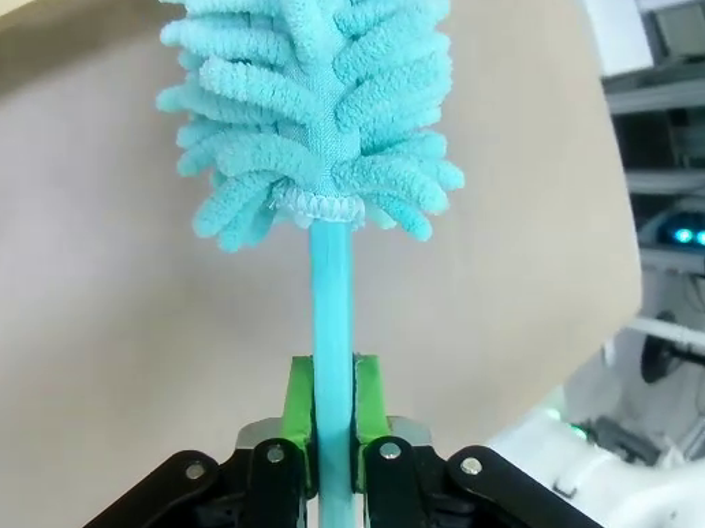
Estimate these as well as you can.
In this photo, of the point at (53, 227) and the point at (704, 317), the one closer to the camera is the point at (53, 227).
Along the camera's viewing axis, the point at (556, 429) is 0.607 m out.
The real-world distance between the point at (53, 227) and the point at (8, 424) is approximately 0.146 m.
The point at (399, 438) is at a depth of 0.113 m.
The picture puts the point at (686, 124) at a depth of 1.573 m.
